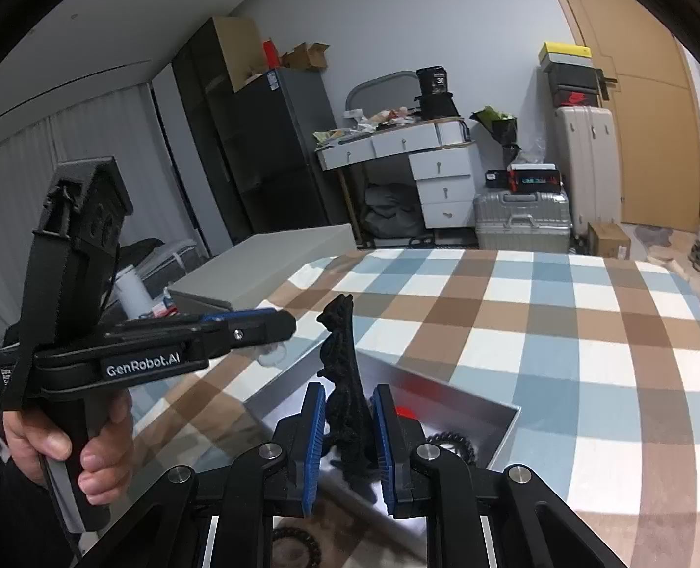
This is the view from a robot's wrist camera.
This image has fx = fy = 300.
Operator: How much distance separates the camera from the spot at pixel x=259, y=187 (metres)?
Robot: 2.3 meters
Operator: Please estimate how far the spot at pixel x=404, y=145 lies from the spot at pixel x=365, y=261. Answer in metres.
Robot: 1.2 meters
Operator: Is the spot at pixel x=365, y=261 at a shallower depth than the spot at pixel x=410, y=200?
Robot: yes
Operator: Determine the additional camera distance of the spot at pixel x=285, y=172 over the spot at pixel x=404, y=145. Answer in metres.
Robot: 0.5 meters
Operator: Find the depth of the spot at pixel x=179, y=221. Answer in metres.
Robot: 3.0 meters
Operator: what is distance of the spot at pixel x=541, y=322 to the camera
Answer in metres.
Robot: 0.3 meters
